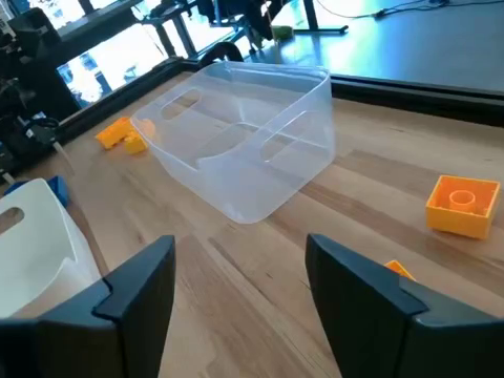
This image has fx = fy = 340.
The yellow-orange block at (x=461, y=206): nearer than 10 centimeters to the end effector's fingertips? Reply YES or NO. NO
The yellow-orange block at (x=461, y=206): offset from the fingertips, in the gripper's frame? right by 14.4 centimeters; down by 2.6 centimeters; forward by 9.5 centimeters
